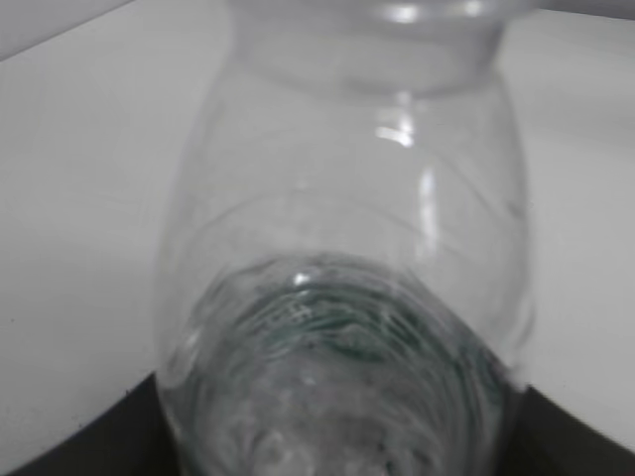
The 3D distance between pixel (x=579, y=347) and pixel (x=567, y=249) comes to 0.063 meters.
The estimated depth of pixel (x=86, y=116) from the camera is 0.340 meters.
Comparing pixel (x=567, y=249) with pixel (x=2, y=398), the object at greater depth is pixel (x=567, y=249).
In camera coordinates, pixel (x=579, y=347) has a depth of 0.204 meters.
From the look of it, pixel (x=629, y=94) is 0.396 meters from the camera.
